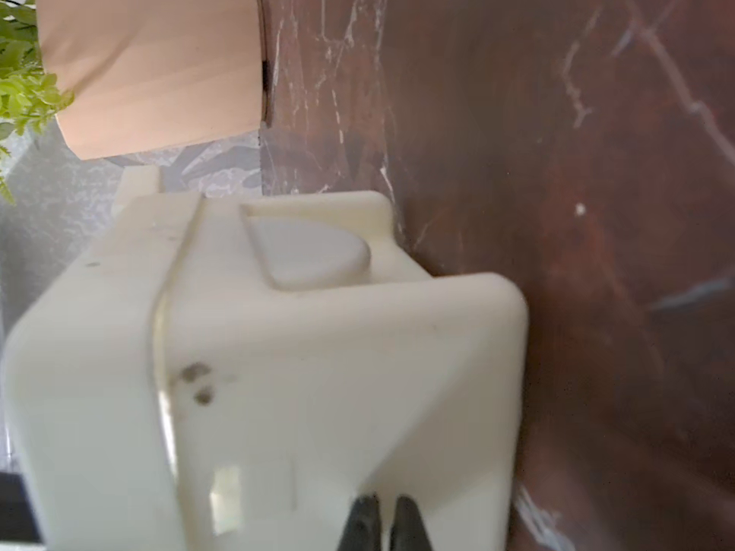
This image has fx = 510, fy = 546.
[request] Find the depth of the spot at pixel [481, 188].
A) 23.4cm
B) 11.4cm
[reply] B
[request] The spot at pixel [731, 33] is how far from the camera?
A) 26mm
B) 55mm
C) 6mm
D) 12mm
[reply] B
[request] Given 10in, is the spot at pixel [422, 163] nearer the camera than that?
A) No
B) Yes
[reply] B
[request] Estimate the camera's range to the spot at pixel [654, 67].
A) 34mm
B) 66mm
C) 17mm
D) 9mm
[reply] B
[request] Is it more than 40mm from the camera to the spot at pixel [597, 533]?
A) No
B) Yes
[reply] B
